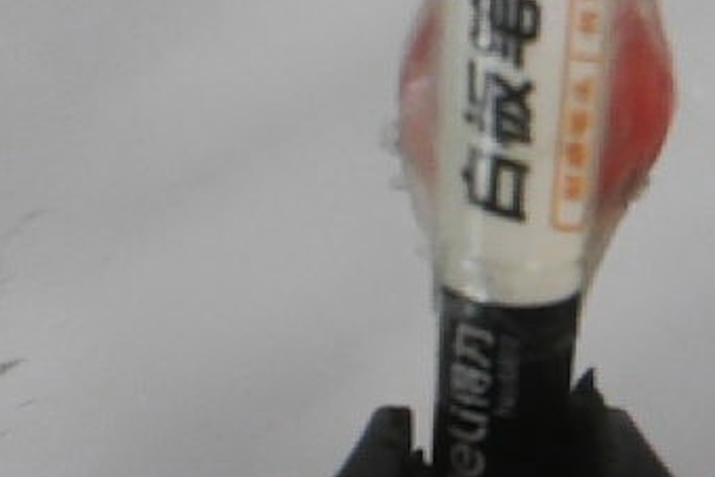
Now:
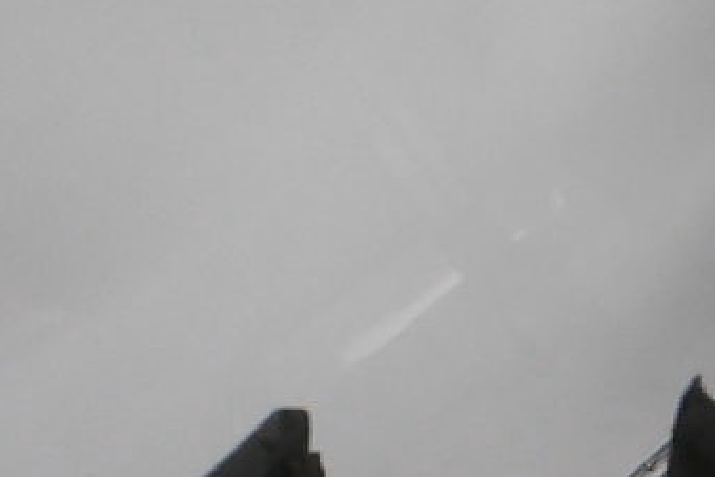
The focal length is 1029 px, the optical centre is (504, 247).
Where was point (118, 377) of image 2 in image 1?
[345, 262]
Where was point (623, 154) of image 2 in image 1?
out of view
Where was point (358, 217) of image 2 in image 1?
hidden
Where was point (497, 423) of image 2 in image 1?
out of view
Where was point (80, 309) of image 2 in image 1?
[313, 188]
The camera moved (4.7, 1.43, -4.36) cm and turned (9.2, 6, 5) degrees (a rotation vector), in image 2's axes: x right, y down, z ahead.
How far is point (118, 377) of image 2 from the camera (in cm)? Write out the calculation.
In image 1: (345, 262)
Lens distortion: small
Without the rotation = (345, 262) rotated by (-9.2, -6, -5) degrees = (238, 451)
Disparity in x = 238 − 118 = 120 px
Pixels from centre = 238 − 504 = -266 px
Depth = (focal length × move right − pixels from centre × move ahead) ÷ disparity = (1029 × 4.7 − (-266) × (-4.36)) ÷ 120 = (4836.3 − 1159.76) ÷ 120 = 3676.54 ÷ 120 = 30.6 cm
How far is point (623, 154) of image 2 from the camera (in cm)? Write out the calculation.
In image 1: out of view, so can't triangulate
Depth ≈ 38.5 cm
